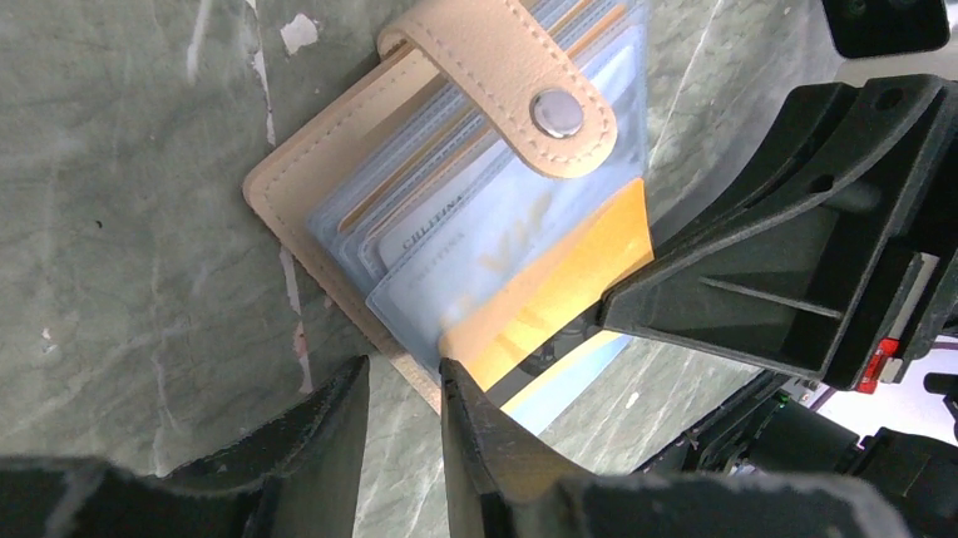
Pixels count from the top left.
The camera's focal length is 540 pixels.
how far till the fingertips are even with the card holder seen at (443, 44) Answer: 2.4 centimetres
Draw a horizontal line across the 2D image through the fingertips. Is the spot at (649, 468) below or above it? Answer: below
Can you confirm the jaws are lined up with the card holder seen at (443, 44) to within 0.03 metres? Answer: no
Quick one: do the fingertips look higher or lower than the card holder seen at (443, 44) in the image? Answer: lower
